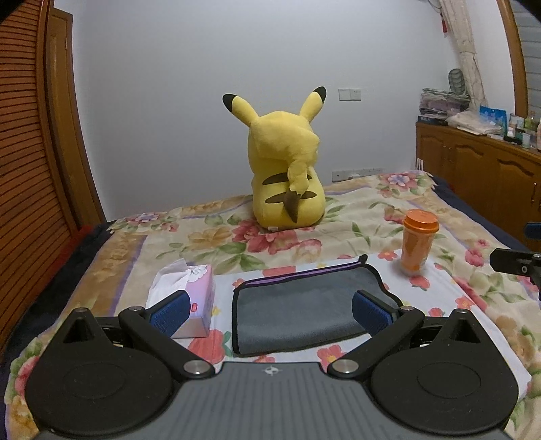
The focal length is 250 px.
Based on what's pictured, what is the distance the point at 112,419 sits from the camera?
0.033 meters

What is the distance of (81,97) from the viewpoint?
1.229 meters

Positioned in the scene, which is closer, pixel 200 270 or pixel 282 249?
pixel 200 270

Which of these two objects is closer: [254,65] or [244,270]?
[244,270]

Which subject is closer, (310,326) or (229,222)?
(310,326)

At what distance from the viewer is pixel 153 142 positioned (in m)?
1.506

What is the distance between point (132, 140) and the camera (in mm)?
1472

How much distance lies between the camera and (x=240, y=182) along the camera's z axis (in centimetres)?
172.6

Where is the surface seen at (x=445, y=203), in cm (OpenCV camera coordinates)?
(67.7, -12.2, 82.1)

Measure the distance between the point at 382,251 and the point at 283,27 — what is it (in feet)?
5.169

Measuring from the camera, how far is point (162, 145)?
1.525m

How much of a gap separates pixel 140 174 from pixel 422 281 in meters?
1.782

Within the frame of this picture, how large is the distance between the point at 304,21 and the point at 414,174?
126.3 cm

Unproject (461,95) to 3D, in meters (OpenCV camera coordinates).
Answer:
(1.387, -1.027, 1.242)

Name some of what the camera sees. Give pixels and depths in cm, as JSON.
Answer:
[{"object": "orange lidded cup", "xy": [418, 242], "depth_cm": 44.9}, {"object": "large yellow plush", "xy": [287, 179], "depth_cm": 71.9}, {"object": "bed", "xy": [355, 217], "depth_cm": 79.9}, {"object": "pink tissue box", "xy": [202, 294], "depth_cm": 43.1}, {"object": "grey towel", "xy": [298, 308], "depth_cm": 44.1}, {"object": "wooden cabinet", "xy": [480, 176], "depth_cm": 109.6}]

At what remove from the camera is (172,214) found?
3.124 feet

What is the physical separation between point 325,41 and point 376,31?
442mm

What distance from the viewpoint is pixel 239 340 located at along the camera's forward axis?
36.7 cm
